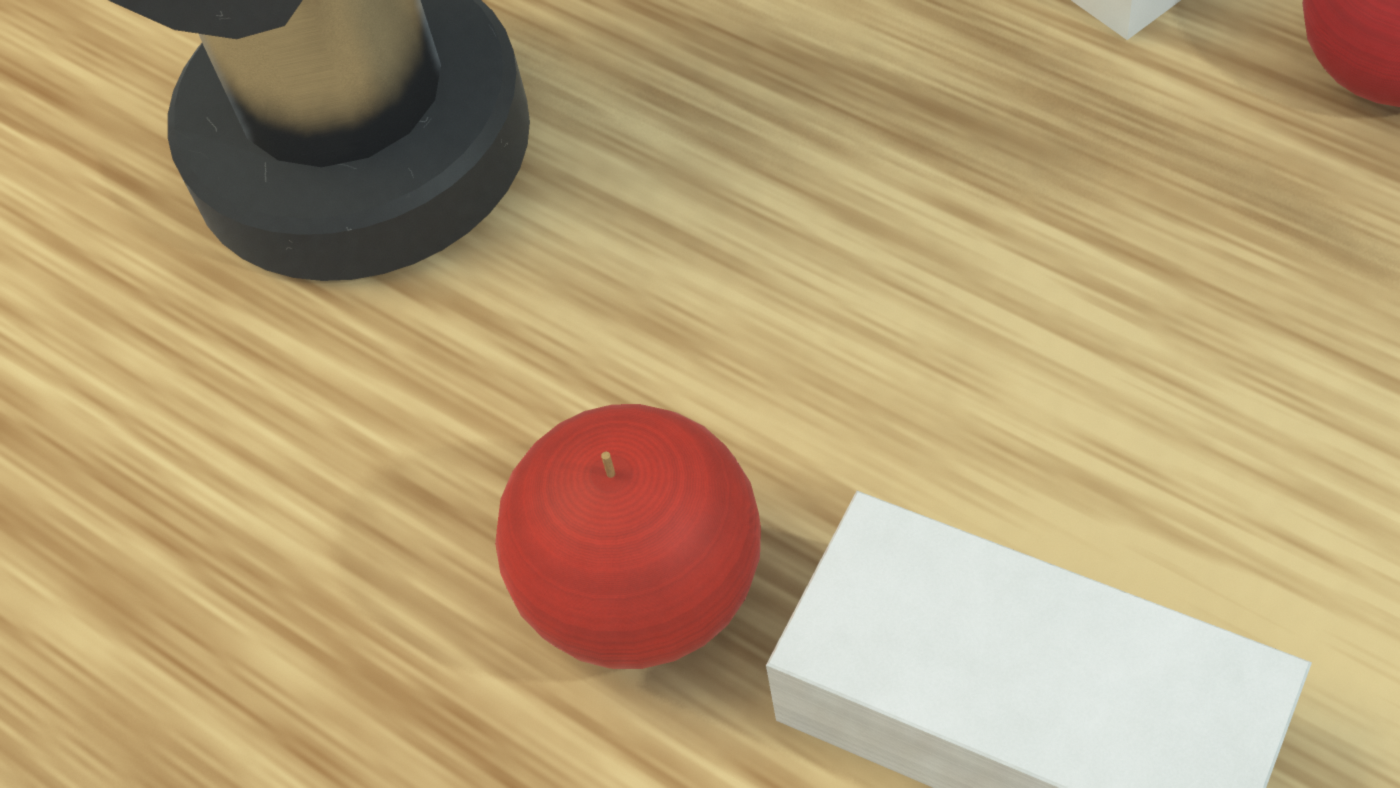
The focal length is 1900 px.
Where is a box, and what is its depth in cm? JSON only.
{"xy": [1018, 669], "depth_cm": 52.8}
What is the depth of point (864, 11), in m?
0.724
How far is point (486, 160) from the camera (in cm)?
66.8
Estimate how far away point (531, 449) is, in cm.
56.2
